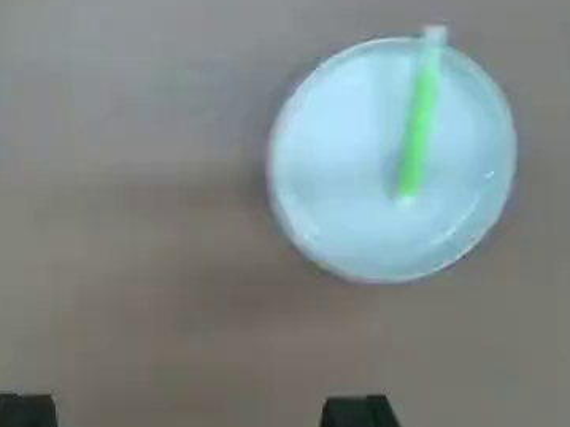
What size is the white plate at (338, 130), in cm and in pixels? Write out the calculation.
True size ≈ 19.0 cm
Edges: (267, 160), (515, 160)
Size in the image = 515 − 267 = 248 px
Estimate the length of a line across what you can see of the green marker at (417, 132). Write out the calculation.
True size ≈ 12.9 cm
Edges: (405, 197), (437, 27)
Size in the image = √((437 − 405)² + (197 − 27)²) = 173 px
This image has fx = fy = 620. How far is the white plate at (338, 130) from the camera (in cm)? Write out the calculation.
Depth = focal length × true size ÷ size in the image = 620 × 19.0 ÷ 248 = 47.5 cm
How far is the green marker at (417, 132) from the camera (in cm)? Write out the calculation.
Depth = focal length × true size ÷ size in the image = 620 × 12.9 ÷ 173 = 46.2 cm
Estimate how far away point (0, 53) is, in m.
0.460
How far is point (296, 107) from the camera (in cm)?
45.9
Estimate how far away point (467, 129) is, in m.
0.470
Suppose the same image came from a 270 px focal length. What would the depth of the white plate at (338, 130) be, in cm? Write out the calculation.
Depth = focal length × true size ÷ size in the image = 270 × 19.0 ÷ 248 = 20.7 cm
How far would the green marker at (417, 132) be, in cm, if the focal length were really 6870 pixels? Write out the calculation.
Depth = focal length × true size ÷ size in the image = 6870 × 12.9 ÷ 173 = 512.3 cm
